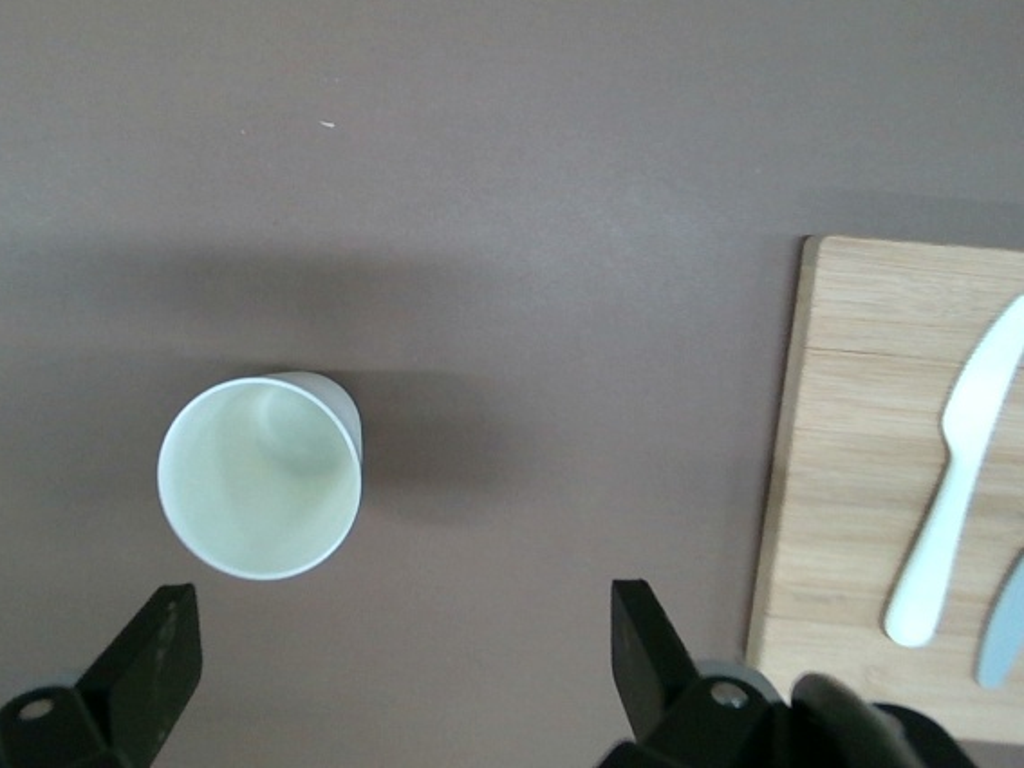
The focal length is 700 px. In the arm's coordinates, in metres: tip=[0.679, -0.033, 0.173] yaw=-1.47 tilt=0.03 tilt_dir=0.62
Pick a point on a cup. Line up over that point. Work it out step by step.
Cup: at (259, 465)
Going straight down, the gripper lands at: (429, 427)
Offset right in the image ≈ -0.079 m
Offset up in the image ≈ -0.013 m
Image right, in the arm's axes = (cos(yaw), sin(yaw)) = (cos(-1.47), sin(-1.47)) = (0.101, -0.995)
Image up, in the arm's axes = (-sin(yaw), cos(yaw)) = (0.995, 0.101)
Move = offset right × image right + offset up × image up = -0.079 × (0.101, -0.995) + (-0.013) × (0.995, 0.101) = (-0.021, 0.077) m
Goal = tip + move = (0.679, -0.033) + (-0.021, 0.077) = (0.658, 0.044) m
Length of the move = √((-0.021)² + 0.077²) = 0.080 m
Lined up before moving (within 0.02 m)? 0.080 ≥ 0.02, so no
